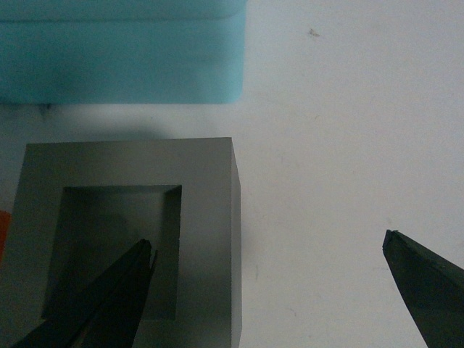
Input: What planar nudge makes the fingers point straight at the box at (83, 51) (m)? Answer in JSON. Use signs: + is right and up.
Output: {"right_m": -0.086, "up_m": 0.052}
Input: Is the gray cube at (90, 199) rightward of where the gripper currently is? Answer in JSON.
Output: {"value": false}
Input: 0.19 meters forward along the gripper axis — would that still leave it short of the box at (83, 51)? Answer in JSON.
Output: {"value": false}
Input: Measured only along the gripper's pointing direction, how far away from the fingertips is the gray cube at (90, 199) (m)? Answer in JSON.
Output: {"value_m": 0.026}
